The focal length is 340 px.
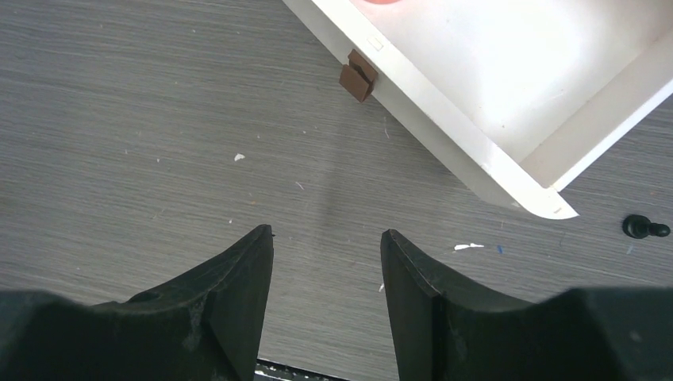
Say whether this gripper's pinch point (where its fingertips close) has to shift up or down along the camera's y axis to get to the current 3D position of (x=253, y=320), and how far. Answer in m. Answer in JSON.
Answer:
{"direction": "down", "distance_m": 0.024}

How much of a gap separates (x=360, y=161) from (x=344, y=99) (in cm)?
6.0

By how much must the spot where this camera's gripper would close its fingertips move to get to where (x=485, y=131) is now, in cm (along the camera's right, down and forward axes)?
(10.8, -6.2, 8.6)

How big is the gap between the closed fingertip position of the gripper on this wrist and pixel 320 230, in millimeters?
180

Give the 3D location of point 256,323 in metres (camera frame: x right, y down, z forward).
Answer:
(-0.026, 0.044, 0.117)

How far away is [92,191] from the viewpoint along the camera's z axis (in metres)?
0.344

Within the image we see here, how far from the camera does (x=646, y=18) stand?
22.2 cm

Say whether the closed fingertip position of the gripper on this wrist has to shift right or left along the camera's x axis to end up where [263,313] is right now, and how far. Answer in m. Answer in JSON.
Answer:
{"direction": "left", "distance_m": 0.023}

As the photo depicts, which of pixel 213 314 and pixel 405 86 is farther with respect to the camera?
pixel 405 86

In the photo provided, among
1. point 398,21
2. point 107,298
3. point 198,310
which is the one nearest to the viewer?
point 198,310

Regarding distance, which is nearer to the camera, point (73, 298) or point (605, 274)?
point (605, 274)

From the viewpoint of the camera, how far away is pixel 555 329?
3.9 cm

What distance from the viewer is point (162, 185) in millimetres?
339

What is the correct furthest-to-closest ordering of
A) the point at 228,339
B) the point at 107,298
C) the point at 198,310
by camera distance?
the point at 107,298 → the point at 228,339 → the point at 198,310

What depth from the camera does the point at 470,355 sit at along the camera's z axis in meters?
0.056

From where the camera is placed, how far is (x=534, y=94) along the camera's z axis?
0.232 meters

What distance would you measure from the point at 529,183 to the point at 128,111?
354 mm

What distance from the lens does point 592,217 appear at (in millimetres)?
309

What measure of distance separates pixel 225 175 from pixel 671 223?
410 millimetres

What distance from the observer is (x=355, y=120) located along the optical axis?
1.058 feet

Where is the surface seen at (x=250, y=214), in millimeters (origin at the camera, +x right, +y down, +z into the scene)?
(-79, 19, 333)

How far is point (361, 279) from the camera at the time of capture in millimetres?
327

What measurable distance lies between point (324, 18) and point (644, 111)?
168mm

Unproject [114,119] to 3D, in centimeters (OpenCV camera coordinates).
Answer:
(-21.8, -7.5, 34.1)

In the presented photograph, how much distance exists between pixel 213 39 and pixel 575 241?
0.390m

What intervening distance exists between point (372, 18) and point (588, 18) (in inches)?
5.64

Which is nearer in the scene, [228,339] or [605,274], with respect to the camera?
[228,339]
